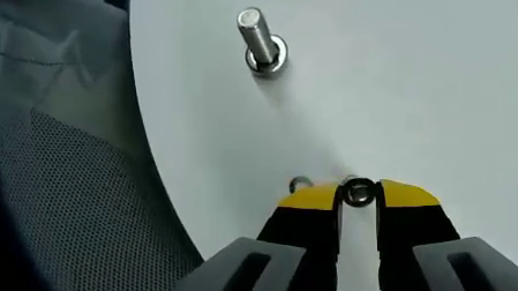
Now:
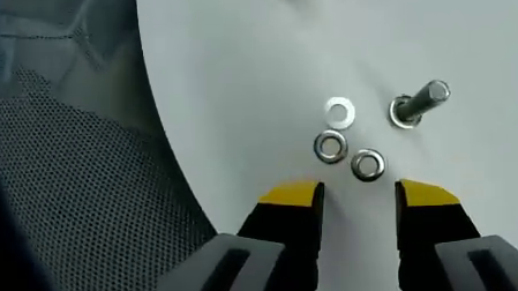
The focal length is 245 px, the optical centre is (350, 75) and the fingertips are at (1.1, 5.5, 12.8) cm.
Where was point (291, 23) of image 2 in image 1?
[267, 106]
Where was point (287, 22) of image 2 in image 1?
[264, 105]
